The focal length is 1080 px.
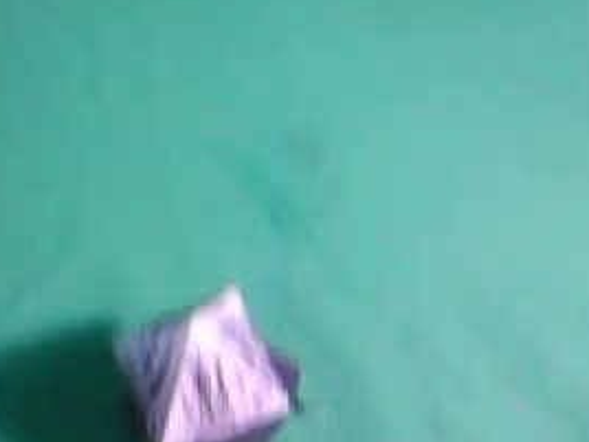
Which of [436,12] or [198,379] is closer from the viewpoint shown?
[198,379]

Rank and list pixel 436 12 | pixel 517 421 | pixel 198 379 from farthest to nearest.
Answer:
pixel 436 12, pixel 517 421, pixel 198 379

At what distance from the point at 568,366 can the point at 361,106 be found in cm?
18.4

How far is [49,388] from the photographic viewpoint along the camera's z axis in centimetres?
52.4

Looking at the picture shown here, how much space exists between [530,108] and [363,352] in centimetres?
18.0

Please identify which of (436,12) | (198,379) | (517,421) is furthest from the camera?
(436,12)

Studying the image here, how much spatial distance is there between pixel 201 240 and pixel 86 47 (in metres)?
0.15

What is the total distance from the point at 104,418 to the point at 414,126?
0.791 ft

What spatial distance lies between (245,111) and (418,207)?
114mm

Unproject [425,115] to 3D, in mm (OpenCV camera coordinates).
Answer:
(74, -60, 623)

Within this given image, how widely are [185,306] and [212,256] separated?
0.03 m

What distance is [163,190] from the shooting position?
0.59 metres

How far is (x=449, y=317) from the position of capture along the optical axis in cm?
56.2

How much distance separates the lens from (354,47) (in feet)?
2.12

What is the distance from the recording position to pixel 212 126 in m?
0.61

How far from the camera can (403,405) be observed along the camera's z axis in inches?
21.19

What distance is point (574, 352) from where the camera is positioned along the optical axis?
55.6 centimetres

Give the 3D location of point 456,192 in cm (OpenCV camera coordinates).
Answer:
(8.8, -1.6, 59.9)

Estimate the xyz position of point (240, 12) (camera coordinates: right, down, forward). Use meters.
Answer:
(-0.033, -0.127, 0.656)

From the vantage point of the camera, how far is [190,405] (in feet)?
1.45

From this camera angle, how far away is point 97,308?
0.55 m
